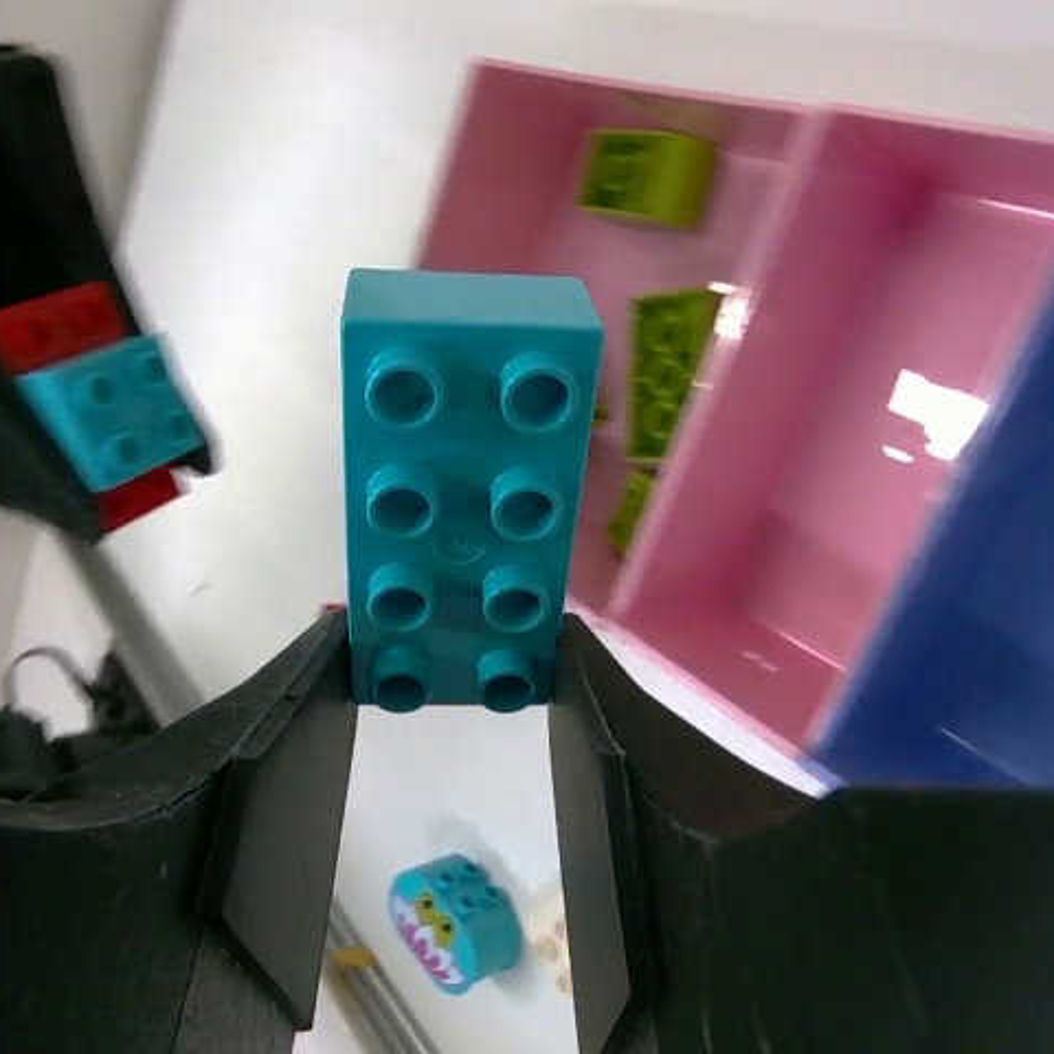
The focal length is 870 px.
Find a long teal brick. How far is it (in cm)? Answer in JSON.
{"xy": [468, 440], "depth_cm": 11.3}
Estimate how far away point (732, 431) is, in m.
0.28
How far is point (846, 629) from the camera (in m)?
0.30
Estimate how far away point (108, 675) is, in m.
0.70
